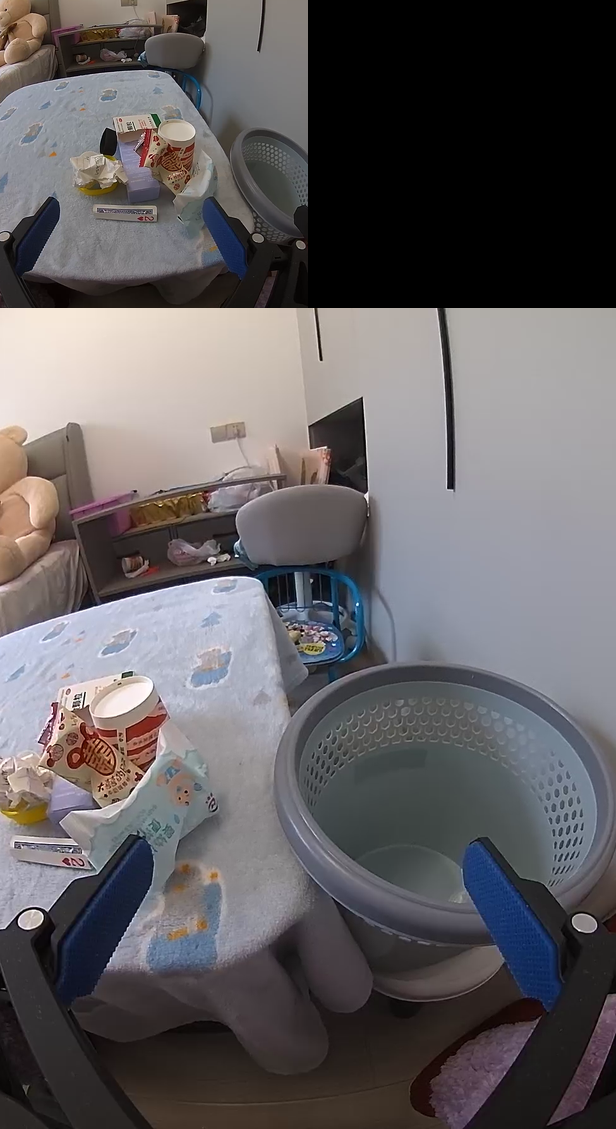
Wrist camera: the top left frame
From this vantage point, how far off is the lilac box near (x=140, y=176) (mm)? Roughly is fine. 241
Figure out whether pixel (x=23, y=59) or pixel (x=128, y=194) is nearer the camera. pixel (x=128, y=194)
Ranking pixel (x=145, y=86) and pixel (x=247, y=141) by distance from the camera, which comes out farther? pixel (x=145, y=86)
What depth does the camera see pixel (x=266, y=107) at (mm)? Roughly is fine. 542
Depth to pixel (x=51, y=220), please. (Unit: mm) Roughly is fine. 90
does pixel (x=236, y=212) sit further than 400 mm away from the lens No.
Not the pixel distance, the real one: how far is pixel (x=247, y=141) from pixel (x=145, y=86) (mm)? Roughly is fine. 359
